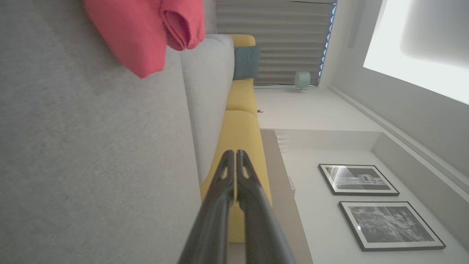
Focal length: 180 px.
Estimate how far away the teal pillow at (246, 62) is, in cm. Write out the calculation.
Actual size ≈ 42.6 cm
Edge pixels: (246, 77), (247, 47)
Size in the image = √((247 − 246)² + (77 − 47)²) = 30 px
Depth = focal length × actual size / size in the image = 180 × 42.6 / 30 = 255.6 cm
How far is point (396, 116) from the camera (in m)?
2.129
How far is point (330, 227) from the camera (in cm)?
133.0
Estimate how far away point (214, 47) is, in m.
1.072
